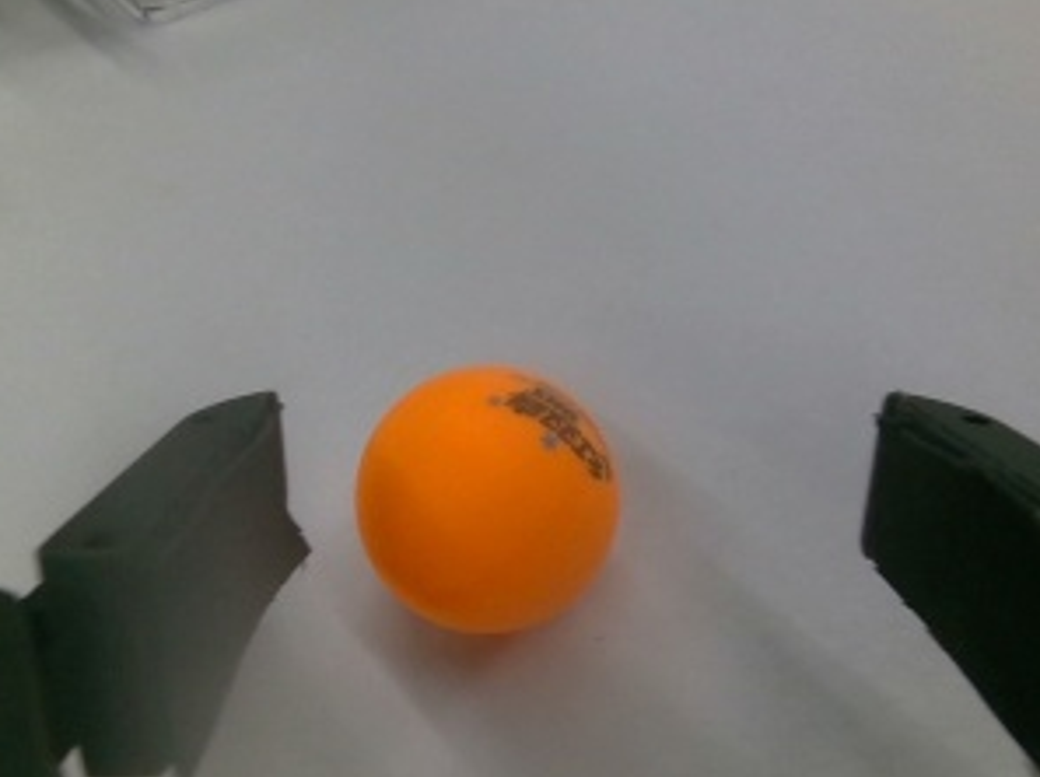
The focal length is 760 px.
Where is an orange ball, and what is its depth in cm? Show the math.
Pixel: (488, 498)
Endpoints: (488, 369), (488, 631)
Apparent size = 631 − 369 = 262 px
True size ≈ 3.9 cm
Depth = focal length × true size / apparent size = 760 × 3.9 / 262 = 11.3 cm
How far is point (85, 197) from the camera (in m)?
0.217
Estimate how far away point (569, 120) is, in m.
0.222
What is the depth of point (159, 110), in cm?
24.8
